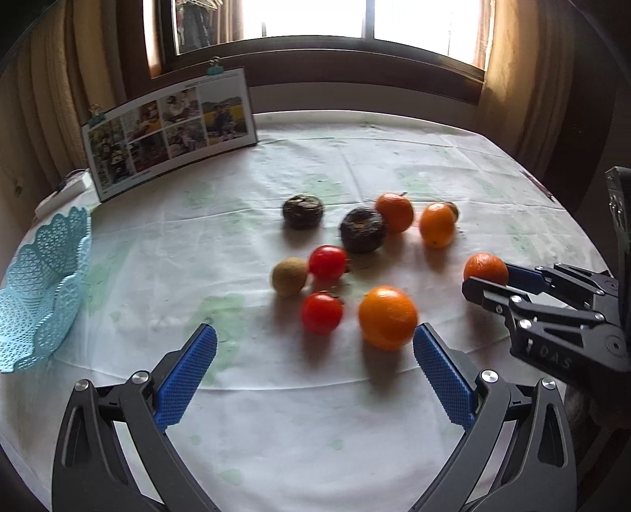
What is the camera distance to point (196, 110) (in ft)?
0.971

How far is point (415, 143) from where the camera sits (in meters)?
0.353

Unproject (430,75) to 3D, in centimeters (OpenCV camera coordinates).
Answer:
(40.2, -63.0, 58.2)

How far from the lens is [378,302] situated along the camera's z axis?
134 mm

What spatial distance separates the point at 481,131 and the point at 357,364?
39.29 inches

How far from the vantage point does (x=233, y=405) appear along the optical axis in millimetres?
111

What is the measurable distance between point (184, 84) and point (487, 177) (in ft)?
1.603

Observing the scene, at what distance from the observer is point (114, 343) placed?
12.9 centimetres

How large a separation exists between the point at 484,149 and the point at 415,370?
1.595 feet

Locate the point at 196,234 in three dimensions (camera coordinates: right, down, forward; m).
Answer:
(-0.110, -0.022, 0.208)

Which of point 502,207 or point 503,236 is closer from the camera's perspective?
point 503,236

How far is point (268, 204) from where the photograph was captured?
236 millimetres

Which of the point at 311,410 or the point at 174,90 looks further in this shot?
the point at 174,90

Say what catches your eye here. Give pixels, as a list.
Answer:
- overexposed window [370, 19]

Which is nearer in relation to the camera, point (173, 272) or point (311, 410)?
point (311, 410)

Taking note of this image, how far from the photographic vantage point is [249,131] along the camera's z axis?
35.1cm

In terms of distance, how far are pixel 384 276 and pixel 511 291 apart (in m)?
0.092

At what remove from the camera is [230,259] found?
185 millimetres
